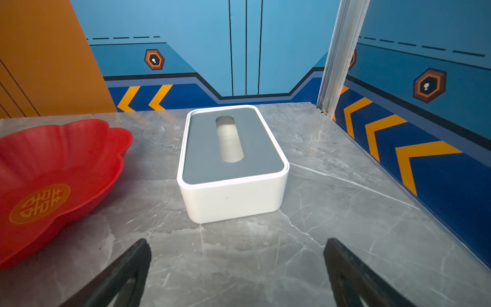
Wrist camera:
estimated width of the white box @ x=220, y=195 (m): 0.124
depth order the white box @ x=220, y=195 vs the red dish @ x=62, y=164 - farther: red dish
